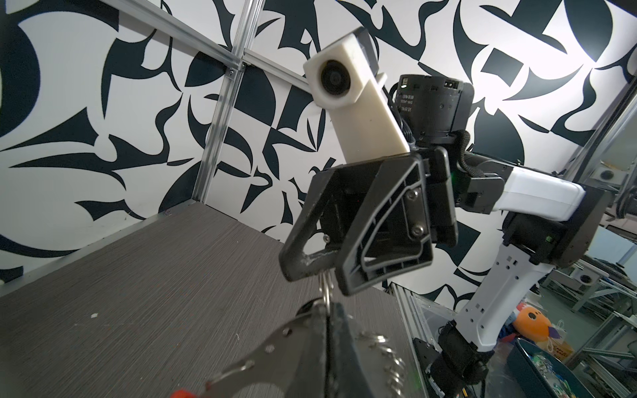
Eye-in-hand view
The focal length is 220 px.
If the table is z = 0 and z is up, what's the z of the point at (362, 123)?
39.2 cm.
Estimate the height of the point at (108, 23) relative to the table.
36.6 cm.
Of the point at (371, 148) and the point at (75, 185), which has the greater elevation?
The point at (371, 148).
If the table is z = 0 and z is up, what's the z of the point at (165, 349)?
0.0 cm.
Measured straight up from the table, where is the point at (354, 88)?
40.6 cm.
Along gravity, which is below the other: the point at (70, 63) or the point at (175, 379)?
The point at (175, 379).
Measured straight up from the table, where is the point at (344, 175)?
35.6 cm.
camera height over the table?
38.4 cm.
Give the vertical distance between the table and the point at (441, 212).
36.6 cm.
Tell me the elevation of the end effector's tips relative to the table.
31.5 cm.
